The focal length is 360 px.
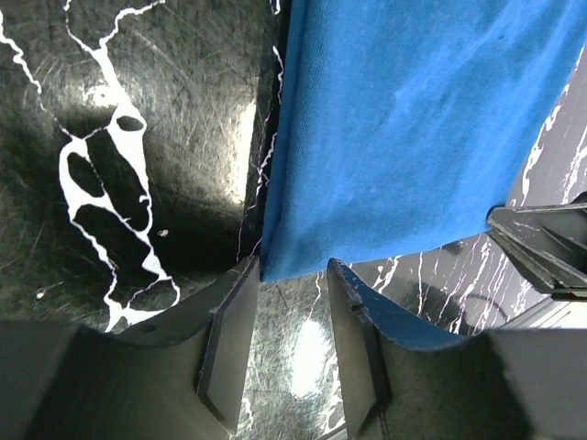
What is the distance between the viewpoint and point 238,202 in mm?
138

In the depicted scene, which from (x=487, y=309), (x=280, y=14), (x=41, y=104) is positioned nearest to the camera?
(x=41, y=104)

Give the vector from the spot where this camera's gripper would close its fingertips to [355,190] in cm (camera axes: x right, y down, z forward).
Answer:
(3.0, -3.5, 1.6)

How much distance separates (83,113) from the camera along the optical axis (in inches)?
3.83

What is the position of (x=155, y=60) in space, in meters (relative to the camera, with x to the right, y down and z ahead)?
(-0.041, -0.048, 0.104)

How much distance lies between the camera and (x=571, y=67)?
0.242 m

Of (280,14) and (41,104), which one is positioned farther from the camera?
(280,14)

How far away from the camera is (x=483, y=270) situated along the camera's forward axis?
32.4cm

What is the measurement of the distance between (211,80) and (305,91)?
3.5 centimetres

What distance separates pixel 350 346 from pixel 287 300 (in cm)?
7.4

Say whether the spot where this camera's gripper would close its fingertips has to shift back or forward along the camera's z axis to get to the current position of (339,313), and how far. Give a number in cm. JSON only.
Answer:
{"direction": "back", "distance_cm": 2.3}

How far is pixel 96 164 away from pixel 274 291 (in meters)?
0.094

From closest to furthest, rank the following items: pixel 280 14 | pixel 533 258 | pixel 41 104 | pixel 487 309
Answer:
pixel 41 104 → pixel 280 14 → pixel 533 258 → pixel 487 309

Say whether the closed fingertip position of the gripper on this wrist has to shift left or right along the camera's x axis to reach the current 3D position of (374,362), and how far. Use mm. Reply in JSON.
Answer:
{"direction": "right", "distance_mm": 18}

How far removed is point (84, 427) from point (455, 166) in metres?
0.206

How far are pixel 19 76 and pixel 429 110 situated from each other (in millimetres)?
161

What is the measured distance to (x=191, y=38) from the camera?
108 millimetres

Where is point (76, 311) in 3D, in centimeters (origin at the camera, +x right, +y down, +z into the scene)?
(-7.0, 2.8, 11.4)

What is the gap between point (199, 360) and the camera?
0.071m

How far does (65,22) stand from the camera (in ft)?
0.292

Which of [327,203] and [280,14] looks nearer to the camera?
[280,14]

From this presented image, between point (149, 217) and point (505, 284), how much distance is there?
1.263 feet

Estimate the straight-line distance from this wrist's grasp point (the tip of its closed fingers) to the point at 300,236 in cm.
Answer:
1.5

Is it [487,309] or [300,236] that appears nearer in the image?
[300,236]

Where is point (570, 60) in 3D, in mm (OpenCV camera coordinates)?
(184, -109, 237)

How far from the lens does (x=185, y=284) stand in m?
0.136

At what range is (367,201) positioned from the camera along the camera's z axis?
0.173 m
